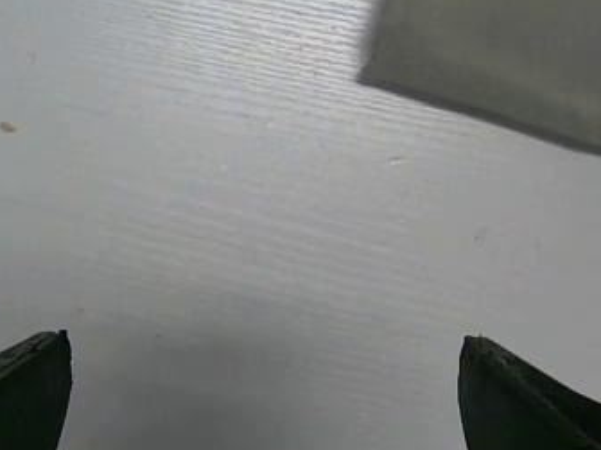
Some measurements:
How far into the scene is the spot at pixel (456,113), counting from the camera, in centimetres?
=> Around 29.5 cm
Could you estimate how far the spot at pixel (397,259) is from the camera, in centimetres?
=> Around 30.0 cm
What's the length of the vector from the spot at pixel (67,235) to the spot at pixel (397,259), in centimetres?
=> Around 13.8 cm
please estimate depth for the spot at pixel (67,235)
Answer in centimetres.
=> Around 28.8 cm
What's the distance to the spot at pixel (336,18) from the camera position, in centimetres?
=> Around 28.7 cm
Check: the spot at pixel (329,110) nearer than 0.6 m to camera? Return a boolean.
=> True
